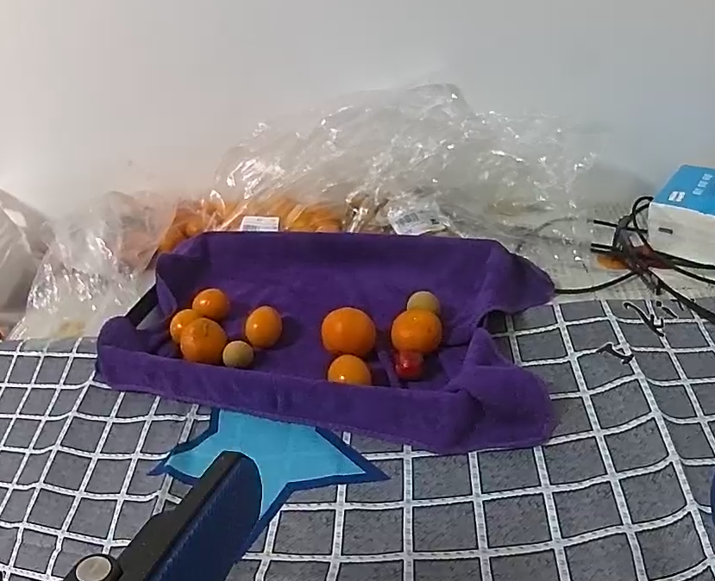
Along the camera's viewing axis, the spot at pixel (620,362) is 13.9 inches out.
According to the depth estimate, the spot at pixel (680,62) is 19.6 inches from the camera.
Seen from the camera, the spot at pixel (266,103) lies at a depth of 24.6 inches.
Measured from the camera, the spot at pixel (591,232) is 20.4 inches away.
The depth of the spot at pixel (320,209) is 23.4 inches.
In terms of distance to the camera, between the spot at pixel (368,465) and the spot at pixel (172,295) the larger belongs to the spot at pixel (172,295).
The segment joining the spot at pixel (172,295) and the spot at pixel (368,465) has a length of 10.6 inches.
